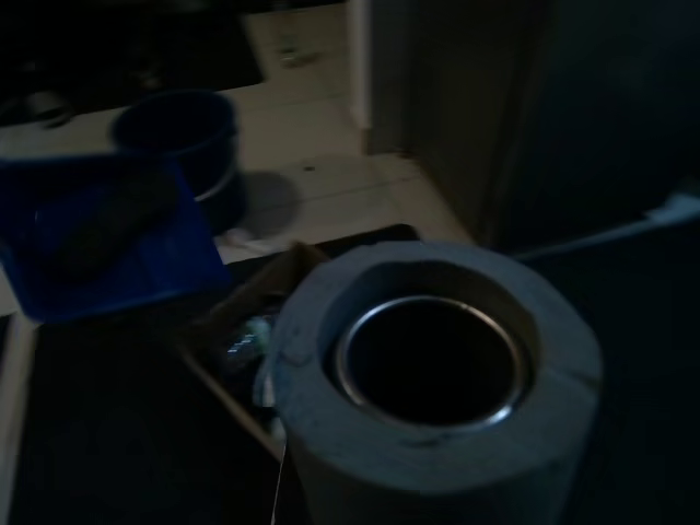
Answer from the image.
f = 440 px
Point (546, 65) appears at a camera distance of 69.0 cm.
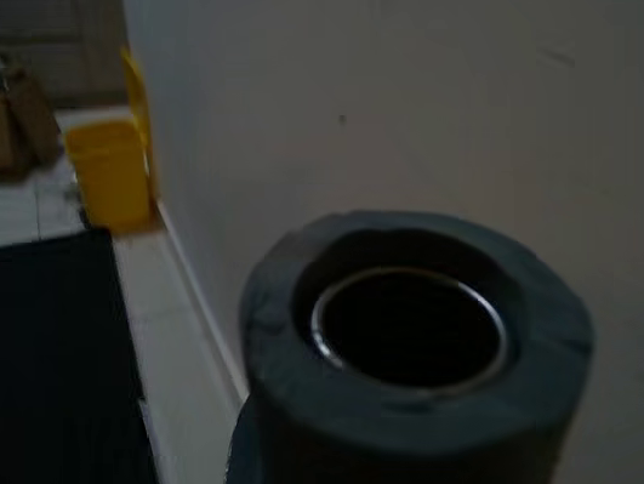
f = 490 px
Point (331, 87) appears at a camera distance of 38.7 cm.
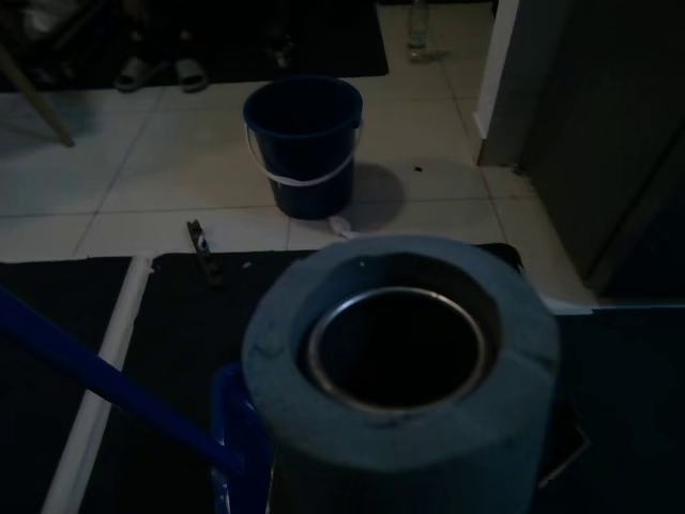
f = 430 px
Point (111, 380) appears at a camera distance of 25.8 cm.
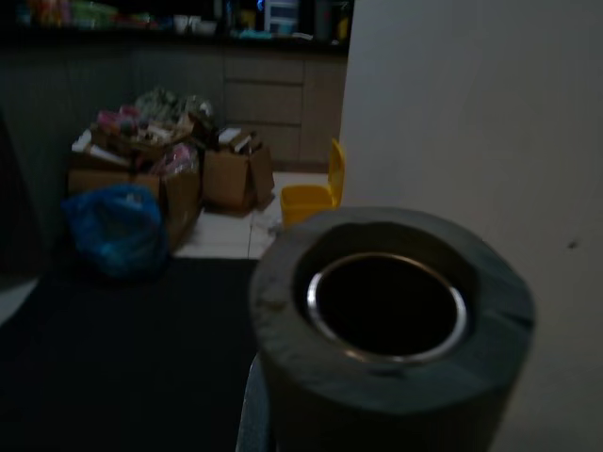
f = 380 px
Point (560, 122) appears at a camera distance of 35.4 cm.
